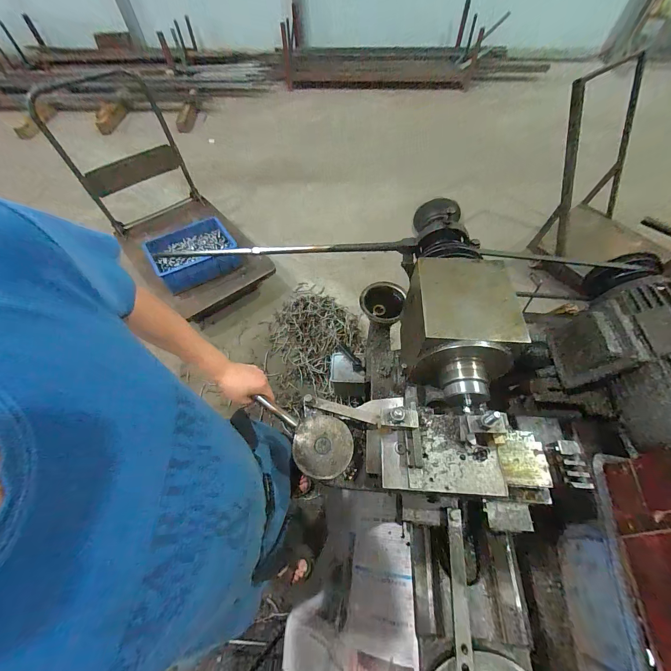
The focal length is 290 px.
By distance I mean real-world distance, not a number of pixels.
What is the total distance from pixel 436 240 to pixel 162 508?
2.052ft

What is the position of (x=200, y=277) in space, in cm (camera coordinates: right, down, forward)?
(-71.5, -30.5, 155.4)

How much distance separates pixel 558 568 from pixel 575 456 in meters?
0.234

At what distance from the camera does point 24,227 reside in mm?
196

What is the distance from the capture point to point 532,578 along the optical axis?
537mm

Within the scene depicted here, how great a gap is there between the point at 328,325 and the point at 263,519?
1177mm

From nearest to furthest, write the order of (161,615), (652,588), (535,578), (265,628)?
1. (161,615)
2. (652,588)
3. (535,578)
4. (265,628)

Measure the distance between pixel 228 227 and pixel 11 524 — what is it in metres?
1.802

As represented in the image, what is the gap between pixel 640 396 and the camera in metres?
0.484

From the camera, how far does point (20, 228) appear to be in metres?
0.194

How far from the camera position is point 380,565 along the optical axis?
1.720ft

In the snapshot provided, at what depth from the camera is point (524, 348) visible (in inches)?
25.85

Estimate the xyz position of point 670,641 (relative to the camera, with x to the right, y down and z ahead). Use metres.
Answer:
(0.416, 0.380, 0.365)

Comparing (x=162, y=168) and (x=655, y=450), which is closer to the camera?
(x=655, y=450)

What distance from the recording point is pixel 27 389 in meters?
0.168

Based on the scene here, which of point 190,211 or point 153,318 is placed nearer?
point 153,318

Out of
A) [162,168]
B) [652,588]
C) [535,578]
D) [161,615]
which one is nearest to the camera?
[161,615]

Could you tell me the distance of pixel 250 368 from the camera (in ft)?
1.854

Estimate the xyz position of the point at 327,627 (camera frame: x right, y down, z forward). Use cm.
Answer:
(-1.6, 58.3, 58.7)

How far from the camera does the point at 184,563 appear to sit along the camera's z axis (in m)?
0.241

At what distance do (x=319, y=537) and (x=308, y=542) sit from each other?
0.144 ft

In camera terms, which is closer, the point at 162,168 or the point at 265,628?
the point at 265,628

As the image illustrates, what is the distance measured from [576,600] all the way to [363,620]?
35.4 centimetres
